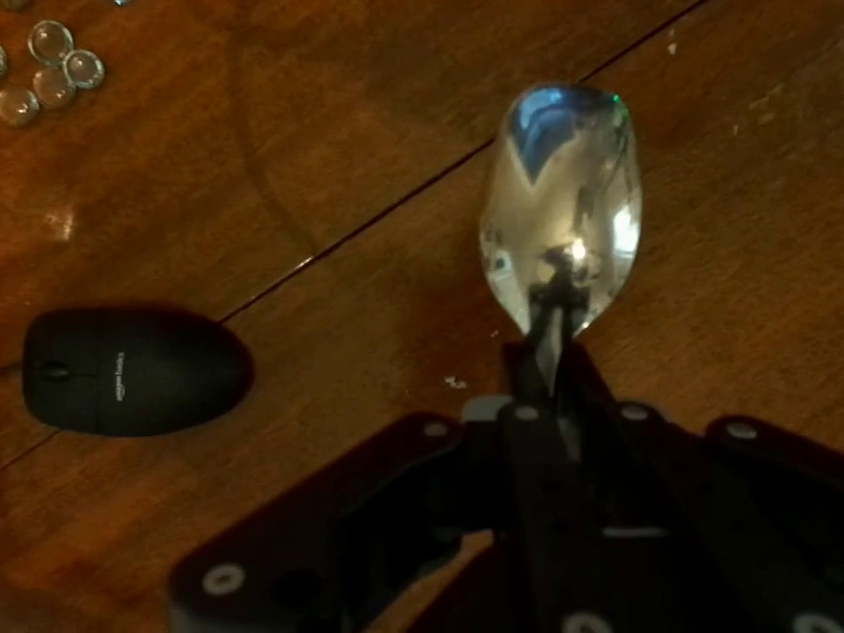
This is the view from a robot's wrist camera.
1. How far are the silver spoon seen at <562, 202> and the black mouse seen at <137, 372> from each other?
21.9 cm
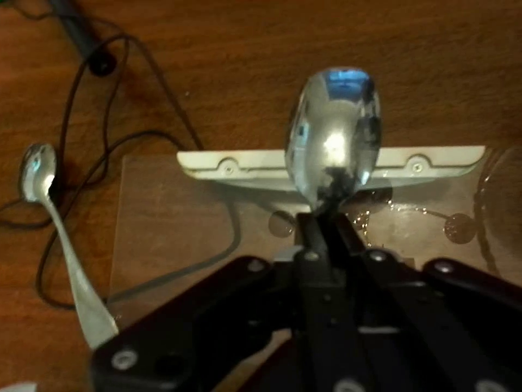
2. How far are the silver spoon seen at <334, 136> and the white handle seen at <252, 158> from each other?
11.8 cm
